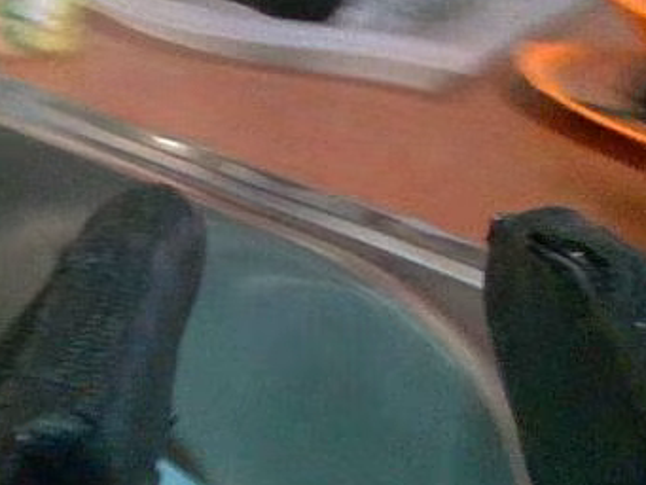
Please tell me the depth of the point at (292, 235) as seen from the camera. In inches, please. 10.5 inches
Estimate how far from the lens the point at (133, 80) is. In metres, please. 0.392 metres
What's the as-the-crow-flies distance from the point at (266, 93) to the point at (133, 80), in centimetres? 7.1 centimetres
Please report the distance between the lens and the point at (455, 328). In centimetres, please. 23.1 centimetres
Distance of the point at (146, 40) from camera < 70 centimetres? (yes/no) yes
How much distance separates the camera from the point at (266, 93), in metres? 0.392 metres
